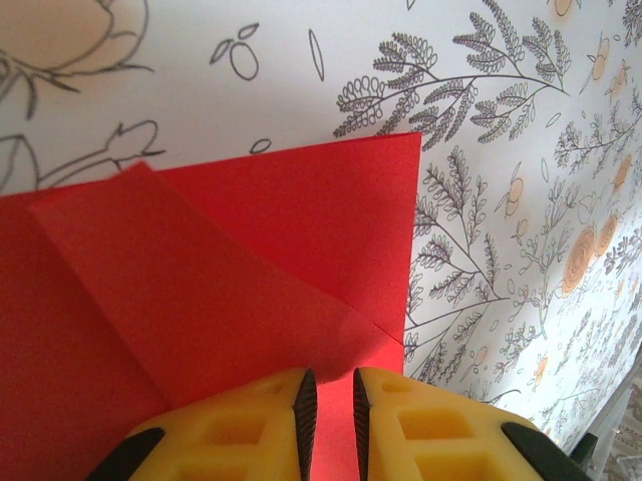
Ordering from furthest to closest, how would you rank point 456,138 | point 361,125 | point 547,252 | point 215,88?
point 547,252 > point 456,138 > point 361,125 > point 215,88

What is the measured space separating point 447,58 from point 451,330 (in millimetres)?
88

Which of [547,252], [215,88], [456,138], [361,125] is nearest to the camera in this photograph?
[215,88]

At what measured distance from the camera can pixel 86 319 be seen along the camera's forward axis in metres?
0.056

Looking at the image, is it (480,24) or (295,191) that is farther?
(480,24)

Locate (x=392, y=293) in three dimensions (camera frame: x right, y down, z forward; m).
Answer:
(0.018, 0.014, 0.104)

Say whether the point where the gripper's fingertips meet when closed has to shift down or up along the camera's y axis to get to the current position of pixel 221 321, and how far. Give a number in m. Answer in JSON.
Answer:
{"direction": "up", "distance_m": 0.020}

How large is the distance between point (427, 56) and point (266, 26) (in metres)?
0.042

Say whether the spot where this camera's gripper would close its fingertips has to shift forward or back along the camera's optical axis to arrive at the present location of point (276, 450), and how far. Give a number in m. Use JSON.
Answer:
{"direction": "back", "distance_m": 0.037}

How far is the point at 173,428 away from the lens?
2.48 inches

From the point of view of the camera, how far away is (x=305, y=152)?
0.239 ft

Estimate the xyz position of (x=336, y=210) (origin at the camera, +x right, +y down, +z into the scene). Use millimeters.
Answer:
(3, -6, 82)

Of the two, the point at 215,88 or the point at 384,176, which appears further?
the point at 384,176

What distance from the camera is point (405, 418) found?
0.069 m

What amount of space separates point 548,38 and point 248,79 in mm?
106

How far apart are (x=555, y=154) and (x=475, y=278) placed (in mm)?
60

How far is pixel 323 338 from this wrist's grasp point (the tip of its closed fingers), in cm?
1.3

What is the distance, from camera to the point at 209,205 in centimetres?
6.4

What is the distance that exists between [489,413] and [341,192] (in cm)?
4.9

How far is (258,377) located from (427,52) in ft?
0.262

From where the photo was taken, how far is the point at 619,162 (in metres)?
0.206

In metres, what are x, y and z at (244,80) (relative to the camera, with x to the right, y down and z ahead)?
(-0.013, -0.026, 0.062)

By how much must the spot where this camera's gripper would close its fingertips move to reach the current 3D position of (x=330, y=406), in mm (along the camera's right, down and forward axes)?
(0, 8, 6)

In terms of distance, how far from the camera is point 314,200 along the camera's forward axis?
77 millimetres

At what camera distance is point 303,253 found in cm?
7.9

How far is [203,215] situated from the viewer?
6.3 centimetres

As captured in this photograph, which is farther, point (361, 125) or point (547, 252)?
point (547, 252)
